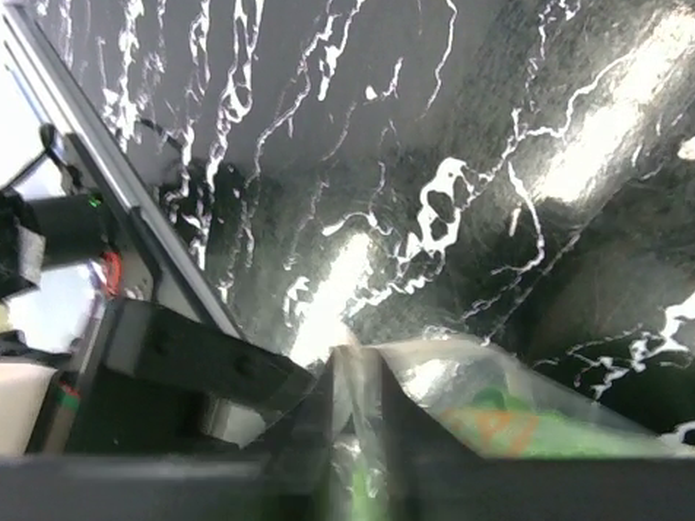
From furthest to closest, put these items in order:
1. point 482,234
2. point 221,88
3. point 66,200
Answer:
1. point 66,200
2. point 221,88
3. point 482,234

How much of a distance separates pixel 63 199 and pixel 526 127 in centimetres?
41.6

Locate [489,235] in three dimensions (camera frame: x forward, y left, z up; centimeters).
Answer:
(22.7, -5.7, 1.0)

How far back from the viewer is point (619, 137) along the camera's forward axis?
0.597 ft

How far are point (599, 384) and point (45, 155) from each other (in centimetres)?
56.5

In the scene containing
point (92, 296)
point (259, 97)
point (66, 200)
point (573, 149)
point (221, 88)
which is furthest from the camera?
point (92, 296)

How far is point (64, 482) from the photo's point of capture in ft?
0.109

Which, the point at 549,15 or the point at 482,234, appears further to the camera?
the point at 482,234

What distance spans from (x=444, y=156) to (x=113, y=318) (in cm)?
14.0

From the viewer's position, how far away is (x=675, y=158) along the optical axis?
17.0 cm

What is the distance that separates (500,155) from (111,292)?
1.420ft

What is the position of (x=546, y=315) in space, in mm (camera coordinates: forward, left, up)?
(214, -76, -21)

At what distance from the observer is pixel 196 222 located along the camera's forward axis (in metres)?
0.410

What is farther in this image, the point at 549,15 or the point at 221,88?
the point at 221,88

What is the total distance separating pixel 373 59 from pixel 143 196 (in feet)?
0.921

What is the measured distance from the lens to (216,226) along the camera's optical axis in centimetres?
38.9

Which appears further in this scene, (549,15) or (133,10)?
(133,10)

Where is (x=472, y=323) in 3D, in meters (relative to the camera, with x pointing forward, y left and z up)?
(0.242, -0.053, -0.027)

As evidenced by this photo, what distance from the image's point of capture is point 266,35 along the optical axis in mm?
308

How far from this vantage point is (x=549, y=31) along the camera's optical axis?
0.193 meters

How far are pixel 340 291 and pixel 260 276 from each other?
0.077 meters

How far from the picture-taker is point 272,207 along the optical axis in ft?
1.102

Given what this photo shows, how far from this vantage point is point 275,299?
0.353 m
